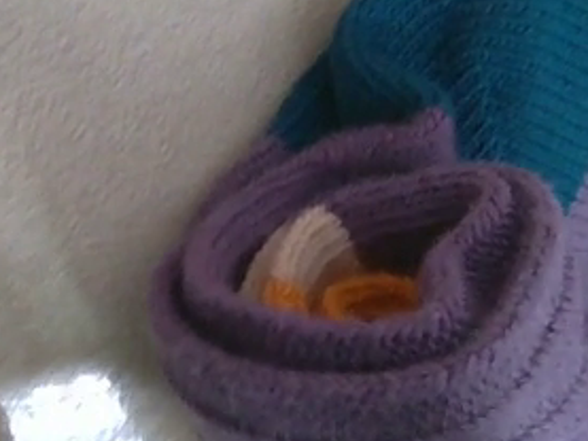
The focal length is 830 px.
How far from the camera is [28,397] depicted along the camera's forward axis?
9.6 centimetres

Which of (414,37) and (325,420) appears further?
(414,37)

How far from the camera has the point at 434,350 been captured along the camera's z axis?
79 mm

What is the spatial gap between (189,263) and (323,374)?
2.2 centimetres

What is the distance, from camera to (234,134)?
0.10 meters

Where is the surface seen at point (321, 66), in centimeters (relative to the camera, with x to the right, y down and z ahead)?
(0.3, -2.0, 10.7)

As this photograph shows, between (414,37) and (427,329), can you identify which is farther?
(414,37)

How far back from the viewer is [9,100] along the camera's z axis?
8.6 cm

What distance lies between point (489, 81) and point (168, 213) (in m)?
0.04

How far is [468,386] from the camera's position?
79 mm

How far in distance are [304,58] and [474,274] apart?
0.04 metres

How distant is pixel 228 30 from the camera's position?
0.10 m

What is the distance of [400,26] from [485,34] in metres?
0.01

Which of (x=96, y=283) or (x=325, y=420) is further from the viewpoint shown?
(x=96, y=283)

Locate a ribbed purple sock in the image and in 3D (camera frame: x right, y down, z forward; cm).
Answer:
(395,363), at (0.9, 1.3, 7.8)

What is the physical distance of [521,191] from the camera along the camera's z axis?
91mm

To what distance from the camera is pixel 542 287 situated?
85 mm

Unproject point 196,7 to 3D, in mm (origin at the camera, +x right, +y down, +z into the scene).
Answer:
(-11, -25, 95)
